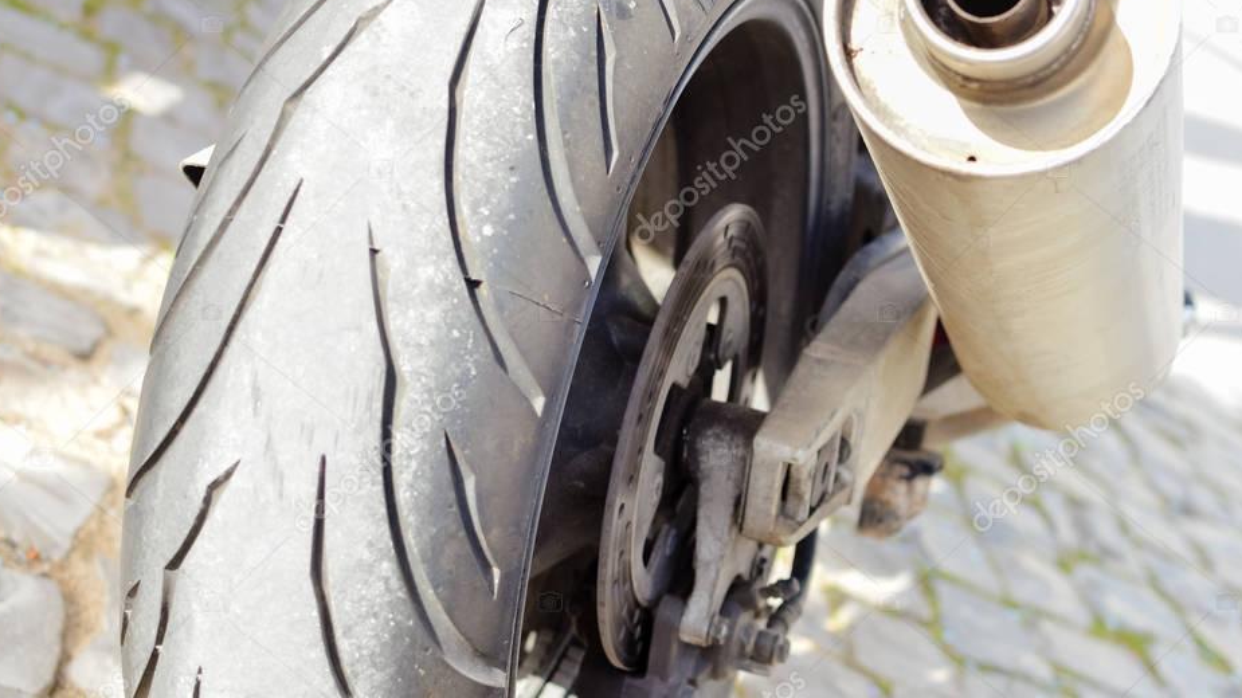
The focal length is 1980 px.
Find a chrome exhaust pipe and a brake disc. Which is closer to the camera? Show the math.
Chrome exhaust pipe: at (1026, 116), depth ~ 65.2 cm
Brake disc: at (662, 414), depth ~ 82.9 cm
Depths: 65.2 < 82.9
Closer to the camera: chrome exhaust pipe
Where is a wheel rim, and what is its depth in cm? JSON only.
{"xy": [626, 275], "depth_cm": 85.5}
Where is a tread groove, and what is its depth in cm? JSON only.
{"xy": [395, 524], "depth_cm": 66.5}
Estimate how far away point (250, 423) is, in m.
0.668
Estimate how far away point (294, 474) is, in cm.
66.5
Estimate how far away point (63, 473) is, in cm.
109.9
